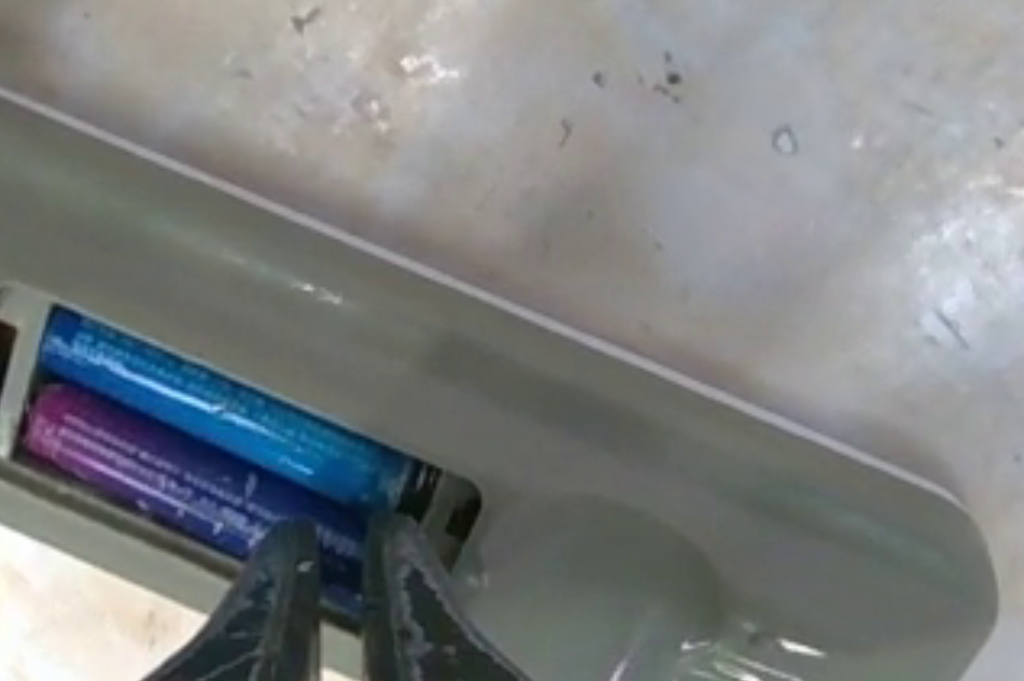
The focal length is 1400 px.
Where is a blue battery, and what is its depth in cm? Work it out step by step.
Position in the image: (92, 353)
Endpoints: (42, 334), (400, 491)
Span in the image = √((400 - 42)² + (491 - 334)²) = 391 px
Physical span ≈ 4.2 cm
Depth = focal length · physical span / span in the image = 1400 · 4.2 / 391 = 15.0 cm
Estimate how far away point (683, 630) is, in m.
0.15
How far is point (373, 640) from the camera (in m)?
0.10
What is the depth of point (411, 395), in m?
0.14
